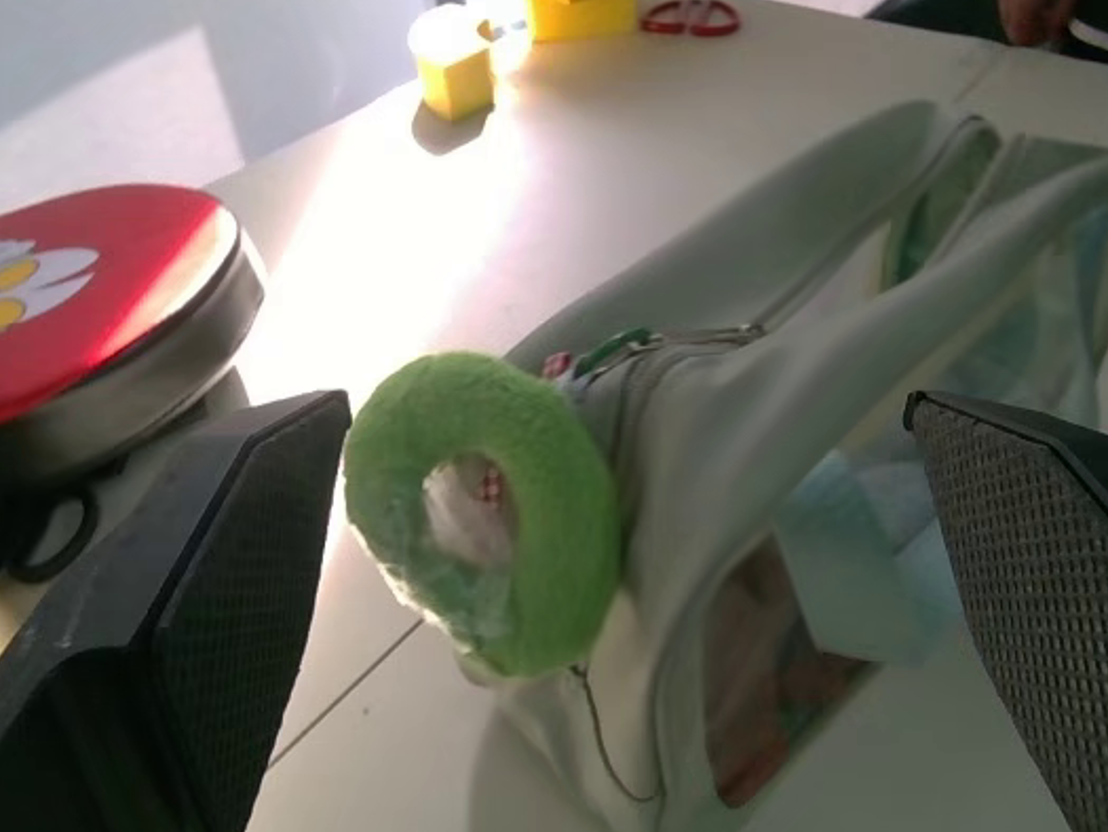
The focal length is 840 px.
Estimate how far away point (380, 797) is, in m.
0.27
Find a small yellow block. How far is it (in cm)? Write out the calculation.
Pixel: (452, 41)
Endpoints: (419, 64), (491, 59)
Size in pixels = √((491 - 419)² + (64 - 59)²) = 72 px
True size ≈ 5.4 cm
Distance = focal length · true size / size in pixels = 840 · 5.4 / 72 = 63.0 cm
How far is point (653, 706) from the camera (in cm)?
18.0
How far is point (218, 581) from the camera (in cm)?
6.6
